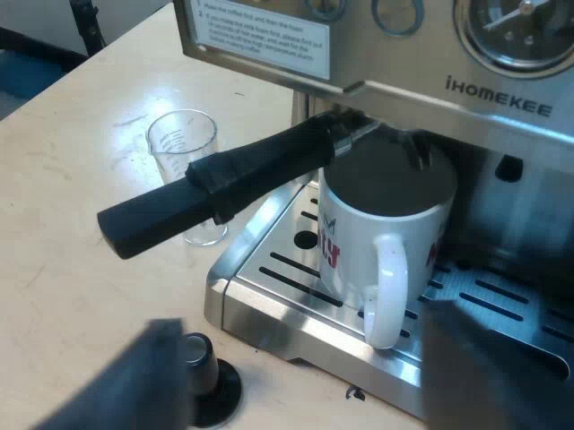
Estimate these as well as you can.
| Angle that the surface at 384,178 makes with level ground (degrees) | 13 deg |
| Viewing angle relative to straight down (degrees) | 42 deg |
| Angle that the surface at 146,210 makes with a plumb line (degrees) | 86 deg |
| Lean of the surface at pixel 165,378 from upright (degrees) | 10 deg |
